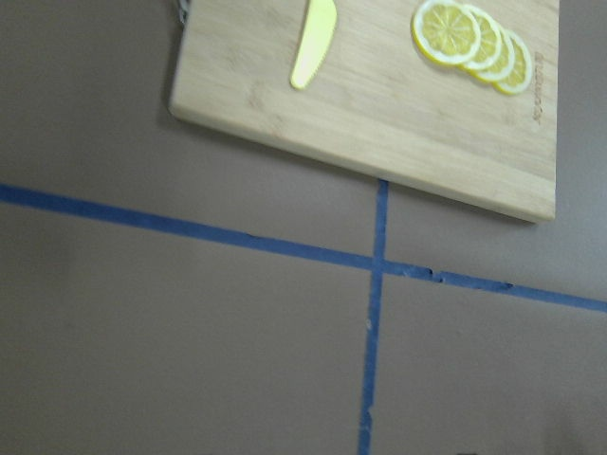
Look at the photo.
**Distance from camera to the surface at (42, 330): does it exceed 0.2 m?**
Yes.

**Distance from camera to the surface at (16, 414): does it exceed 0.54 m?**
No.

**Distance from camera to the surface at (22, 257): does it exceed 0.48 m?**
No.

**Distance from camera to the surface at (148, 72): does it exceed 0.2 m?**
Yes.

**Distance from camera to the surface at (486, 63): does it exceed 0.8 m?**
No.

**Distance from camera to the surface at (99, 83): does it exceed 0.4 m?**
No.

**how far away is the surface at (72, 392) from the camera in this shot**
Roughly 0.258 m.

